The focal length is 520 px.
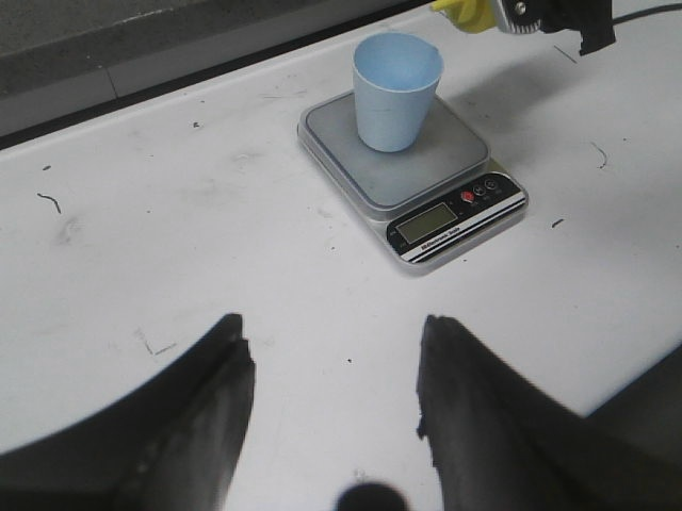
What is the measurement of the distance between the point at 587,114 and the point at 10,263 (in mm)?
586

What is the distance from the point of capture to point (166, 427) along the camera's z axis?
7.4 cm

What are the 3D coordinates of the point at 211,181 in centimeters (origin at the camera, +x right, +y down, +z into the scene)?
(-12.6, -4.9, 50.5)

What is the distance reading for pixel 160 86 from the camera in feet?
1.889

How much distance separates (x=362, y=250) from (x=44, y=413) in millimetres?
272

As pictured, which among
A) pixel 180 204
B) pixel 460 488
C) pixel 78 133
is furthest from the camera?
pixel 78 133

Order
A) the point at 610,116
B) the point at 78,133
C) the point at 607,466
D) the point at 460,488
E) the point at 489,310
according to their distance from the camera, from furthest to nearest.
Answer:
the point at 610,116
the point at 78,133
the point at 489,310
the point at 460,488
the point at 607,466

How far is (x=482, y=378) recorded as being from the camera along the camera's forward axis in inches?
3.56

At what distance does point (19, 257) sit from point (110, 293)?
9.1cm

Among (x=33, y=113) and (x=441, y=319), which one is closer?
(x=441, y=319)

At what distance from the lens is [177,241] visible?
0.464 m

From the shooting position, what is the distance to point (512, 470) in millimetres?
77

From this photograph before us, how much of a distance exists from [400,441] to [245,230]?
0.222m

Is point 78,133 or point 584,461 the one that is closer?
point 584,461

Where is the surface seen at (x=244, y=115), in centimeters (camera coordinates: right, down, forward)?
(-10.4, -12.4, 56.0)

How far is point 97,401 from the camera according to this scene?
0.381 m

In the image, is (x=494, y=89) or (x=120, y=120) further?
(x=494, y=89)

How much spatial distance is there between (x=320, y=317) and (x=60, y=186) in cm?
27.9

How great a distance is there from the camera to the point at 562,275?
1.499ft

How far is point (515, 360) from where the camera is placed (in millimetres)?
410

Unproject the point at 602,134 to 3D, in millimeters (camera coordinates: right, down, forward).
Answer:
(277, -103, 560)

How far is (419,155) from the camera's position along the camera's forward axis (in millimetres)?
482

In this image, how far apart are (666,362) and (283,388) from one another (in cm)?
29.9
